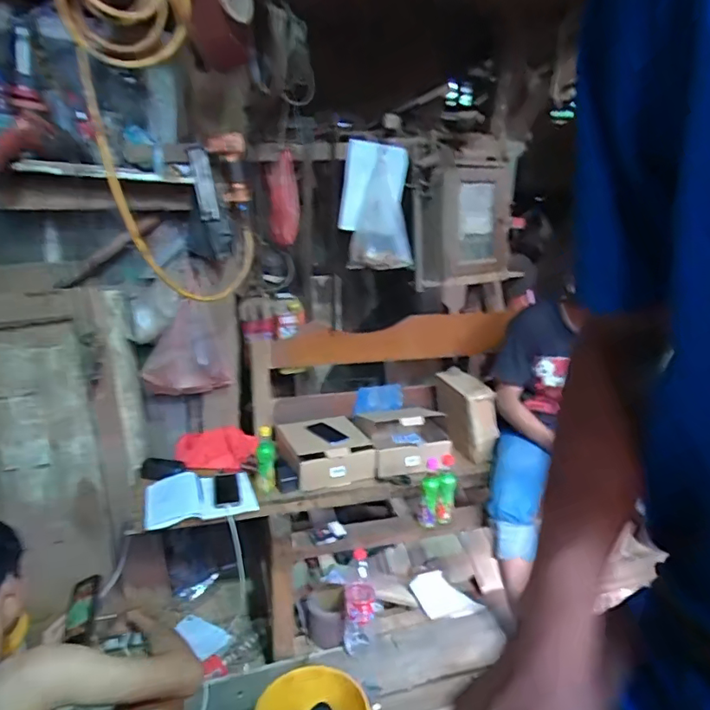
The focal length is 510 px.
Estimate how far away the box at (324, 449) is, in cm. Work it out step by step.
Edges: (283, 458), (373, 445)
Actual size ≈ 30.2 cm
Apparent size = √((373 − 283)² + (458 − 445)²) = 91 px
Depth = focal length × actual size ÷ apparent size = 510 × 30.2 ÷ 91 = 169.3 cm
